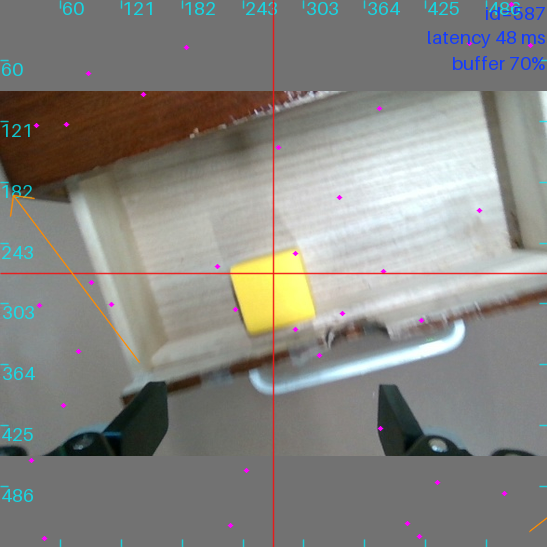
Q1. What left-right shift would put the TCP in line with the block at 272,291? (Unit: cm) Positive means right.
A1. -0.7

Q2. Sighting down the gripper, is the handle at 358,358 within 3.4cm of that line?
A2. No.

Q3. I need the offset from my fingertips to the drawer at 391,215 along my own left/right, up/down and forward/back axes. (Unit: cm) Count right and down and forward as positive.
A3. [8.4, -8.2, 13.2]

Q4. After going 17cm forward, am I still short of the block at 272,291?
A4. No.

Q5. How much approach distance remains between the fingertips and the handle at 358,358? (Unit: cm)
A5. 12.0

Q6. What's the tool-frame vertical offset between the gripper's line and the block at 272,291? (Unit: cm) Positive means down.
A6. -3.0

